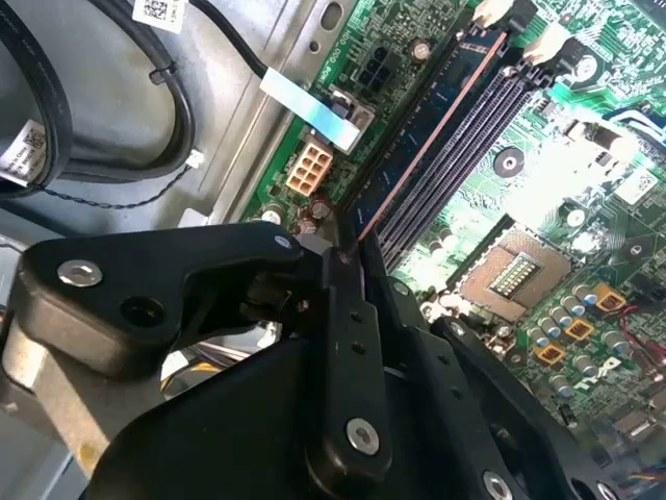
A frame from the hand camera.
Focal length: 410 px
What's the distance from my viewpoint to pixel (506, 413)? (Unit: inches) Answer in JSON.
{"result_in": 3.7}

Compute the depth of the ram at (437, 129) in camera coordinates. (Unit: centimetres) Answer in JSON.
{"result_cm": 12.8}

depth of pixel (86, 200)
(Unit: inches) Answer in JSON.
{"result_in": 7.1}

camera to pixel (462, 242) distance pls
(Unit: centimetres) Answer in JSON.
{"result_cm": 17.8}

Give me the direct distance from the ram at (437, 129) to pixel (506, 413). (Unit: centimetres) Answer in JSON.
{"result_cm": 8.3}

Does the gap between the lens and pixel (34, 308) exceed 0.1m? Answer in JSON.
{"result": false}

